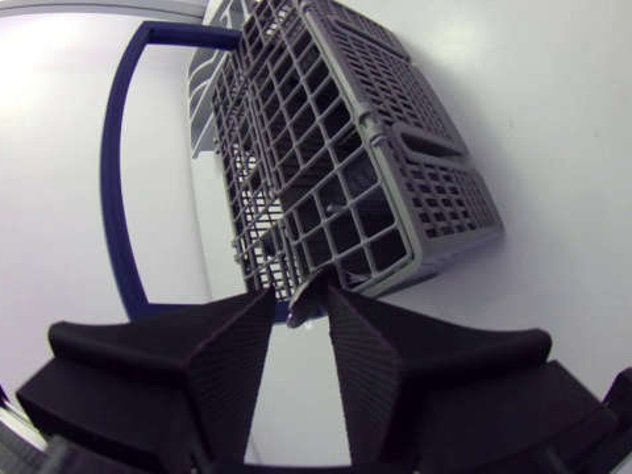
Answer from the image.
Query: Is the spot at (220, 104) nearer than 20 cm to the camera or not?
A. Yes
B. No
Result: B.
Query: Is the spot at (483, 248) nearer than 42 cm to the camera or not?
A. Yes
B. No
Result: A.
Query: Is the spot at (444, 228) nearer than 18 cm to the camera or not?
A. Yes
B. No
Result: A.
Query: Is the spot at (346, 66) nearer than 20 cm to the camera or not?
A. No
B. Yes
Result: B.
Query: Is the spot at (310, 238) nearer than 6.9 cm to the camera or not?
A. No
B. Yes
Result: A.
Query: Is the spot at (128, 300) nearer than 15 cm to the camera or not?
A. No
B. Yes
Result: B.
